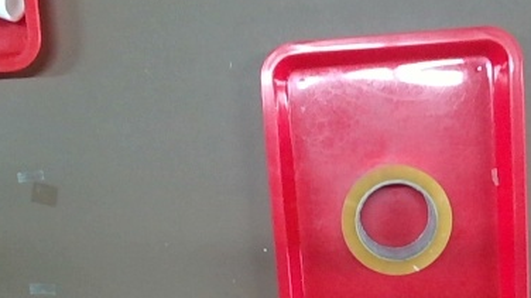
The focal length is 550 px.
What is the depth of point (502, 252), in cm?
59.6
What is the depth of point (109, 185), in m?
0.612
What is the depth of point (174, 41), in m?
0.585
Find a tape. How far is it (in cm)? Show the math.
Position in the image: (394, 260)
Edges: (342, 220), (451, 220)
Span in the image = 451 - 342 = 109 px
Actual span ≈ 11.3 cm
Depth = focal length * actual span / span in the image = 550 * 11.3 / 109 = 57.0 cm
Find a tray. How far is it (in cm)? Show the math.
Position in the image: (359, 109)
Edges: (271, 197), (524, 185)
Span in the image = sqrt((524 - 271)^2 + (197 - 185)^2) = 253 px
Actual span ≈ 26.4 cm
Depth = focal length * actual span / span in the image = 550 * 26.4 / 253 = 57.4 cm
